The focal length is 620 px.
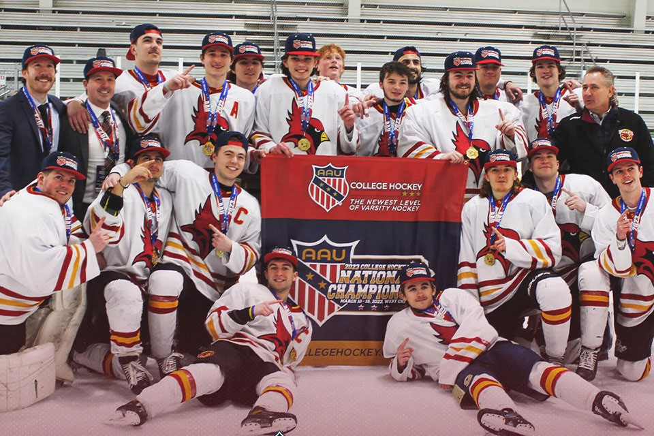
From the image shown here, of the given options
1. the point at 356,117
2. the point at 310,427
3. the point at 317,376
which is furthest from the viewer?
the point at 356,117

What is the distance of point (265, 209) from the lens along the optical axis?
359 cm

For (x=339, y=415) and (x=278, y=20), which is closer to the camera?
(x=339, y=415)

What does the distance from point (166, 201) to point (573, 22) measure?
10753 mm

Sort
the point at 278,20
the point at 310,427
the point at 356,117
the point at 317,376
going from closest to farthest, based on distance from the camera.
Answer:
1. the point at 310,427
2. the point at 317,376
3. the point at 356,117
4. the point at 278,20

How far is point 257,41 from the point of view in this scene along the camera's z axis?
1156 centimetres

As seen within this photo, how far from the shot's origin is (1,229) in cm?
296

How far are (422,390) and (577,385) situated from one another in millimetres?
748

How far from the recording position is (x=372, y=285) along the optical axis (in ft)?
11.9

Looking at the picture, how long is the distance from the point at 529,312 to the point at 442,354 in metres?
0.71

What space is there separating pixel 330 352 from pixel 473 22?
10345 millimetres

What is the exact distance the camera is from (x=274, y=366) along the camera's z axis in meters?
3.05

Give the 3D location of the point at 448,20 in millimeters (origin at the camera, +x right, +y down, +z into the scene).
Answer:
(2418, -3934, 12422)

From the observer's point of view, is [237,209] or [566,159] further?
[566,159]

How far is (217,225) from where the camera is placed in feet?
11.6

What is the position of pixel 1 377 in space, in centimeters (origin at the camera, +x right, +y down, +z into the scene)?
(-148, 72, 283)

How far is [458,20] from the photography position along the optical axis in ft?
40.8

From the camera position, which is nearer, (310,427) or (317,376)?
(310,427)

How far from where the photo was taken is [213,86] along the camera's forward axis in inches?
157

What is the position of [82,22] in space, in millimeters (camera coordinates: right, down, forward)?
(-4563, -3649, 11641)

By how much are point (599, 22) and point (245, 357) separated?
39.2 feet

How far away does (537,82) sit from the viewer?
459cm

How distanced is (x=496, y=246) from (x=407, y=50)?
6.91 feet
